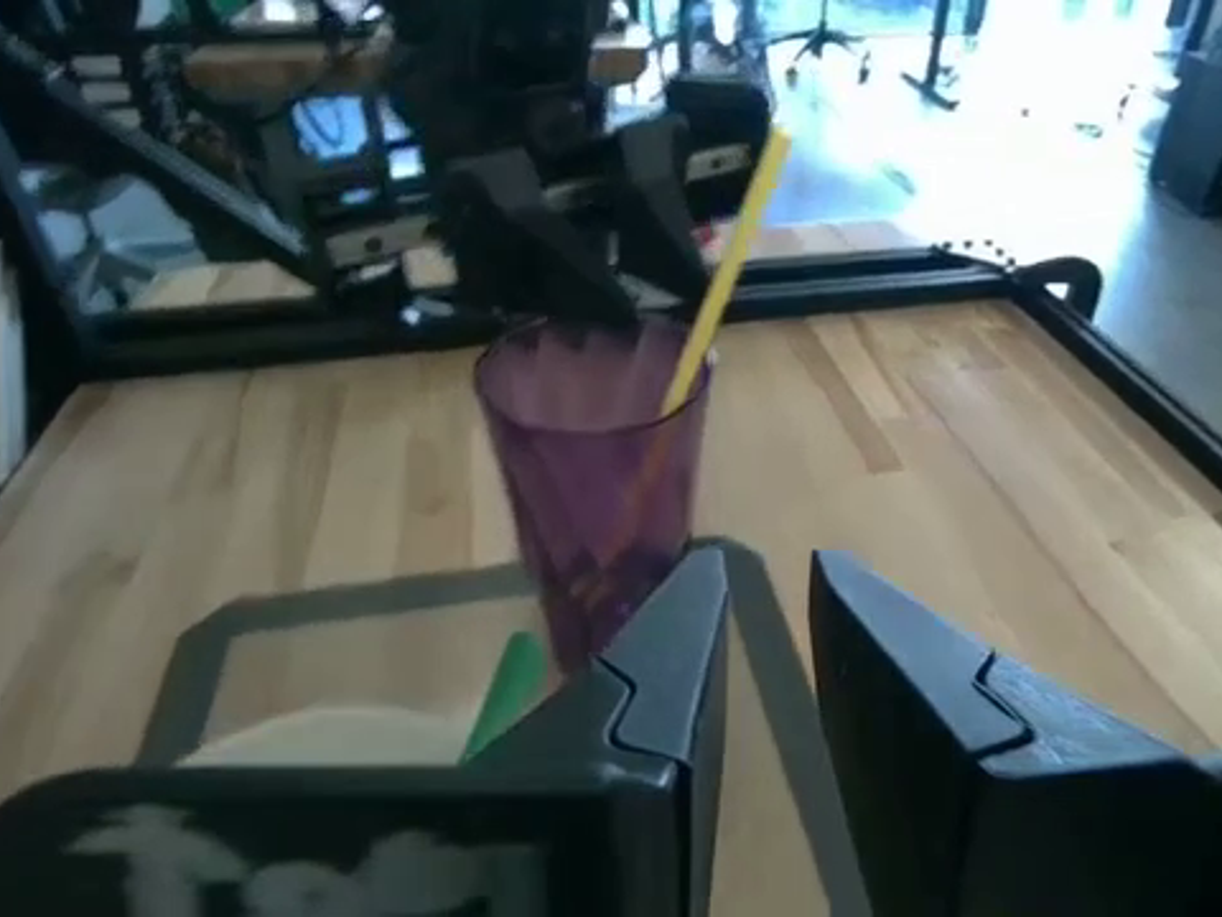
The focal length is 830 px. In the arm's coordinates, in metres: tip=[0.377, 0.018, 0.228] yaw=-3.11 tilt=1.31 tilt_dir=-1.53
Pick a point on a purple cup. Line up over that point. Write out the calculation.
Purple cup: pixel (596, 485)
Spot straight below the gripper: below the picture
Error right in the picture ≈ -0.052 m
Error up in the picture ≈ 0.157 m
Picture right, in the arm's axes = (cos(yaw), sin(yaw)) = (cos(-3.11), sin(-3.11)) = (-1.000, -0.032)
Picture up, in the arm's axes = (-sin(yaw), cos(yaw)) = (0.032, -1.000)
Move = error right · picture right + error up · picture up = -0.052 · (-1.000, -0.032) + 0.157 · (0.032, -1.000) = (0.057, -0.155) m
New position = tip + move = (0.377, 0.018) + (0.057, -0.155) = (0.434, -0.137) m
Distance to move = √(0.057² + (-0.155)²) = 0.165 m
Lined up to begin with (within 0.02 m)? 0.165 ≥ 0.02, so no
